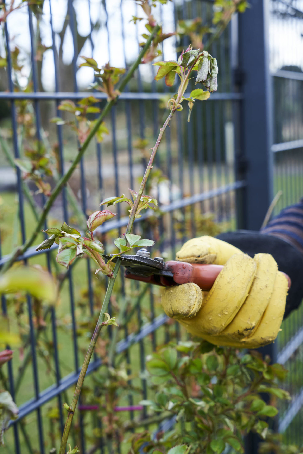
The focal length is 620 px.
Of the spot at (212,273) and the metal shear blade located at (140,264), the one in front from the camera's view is the metal shear blade located at (140,264).
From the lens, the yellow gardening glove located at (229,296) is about 0.601 metres away.
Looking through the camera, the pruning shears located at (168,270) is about 0.567 metres away.
